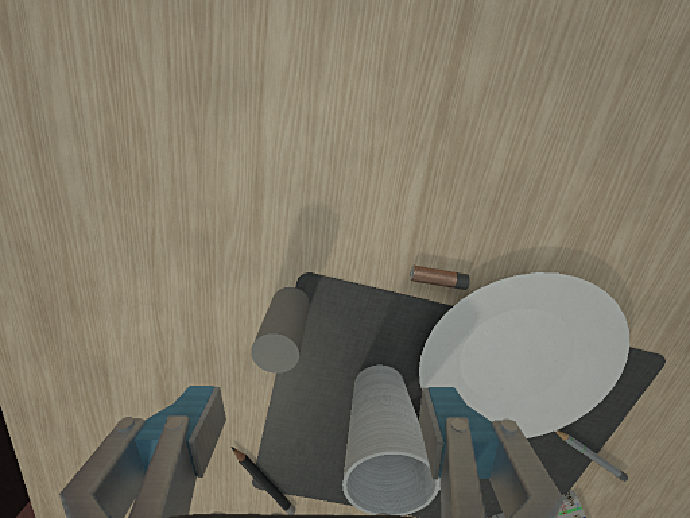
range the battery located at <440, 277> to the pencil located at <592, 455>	11.5 in
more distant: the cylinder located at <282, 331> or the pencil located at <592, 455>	The pencil
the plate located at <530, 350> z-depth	13.0 in
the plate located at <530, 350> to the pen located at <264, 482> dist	13.1 in
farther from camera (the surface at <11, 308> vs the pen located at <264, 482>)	The pen located at <264, 482>
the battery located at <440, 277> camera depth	11.5 in
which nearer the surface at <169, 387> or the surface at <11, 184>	The surface at <11, 184>
